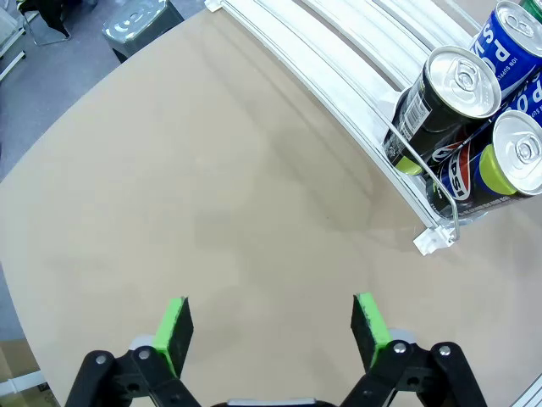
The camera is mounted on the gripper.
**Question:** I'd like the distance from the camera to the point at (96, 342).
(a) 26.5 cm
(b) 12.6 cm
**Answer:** (a) 26.5 cm

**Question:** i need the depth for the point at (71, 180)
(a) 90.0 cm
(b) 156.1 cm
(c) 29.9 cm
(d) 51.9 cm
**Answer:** (c) 29.9 cm

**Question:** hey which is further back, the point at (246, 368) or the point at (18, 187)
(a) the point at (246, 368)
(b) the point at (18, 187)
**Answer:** (b) the point at (18, 187)

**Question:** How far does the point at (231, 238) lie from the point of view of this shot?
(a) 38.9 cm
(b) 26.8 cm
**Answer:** (b) 26.8 cm

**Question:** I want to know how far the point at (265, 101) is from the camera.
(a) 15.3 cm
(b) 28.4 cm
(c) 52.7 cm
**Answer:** (b) 28.4 cm

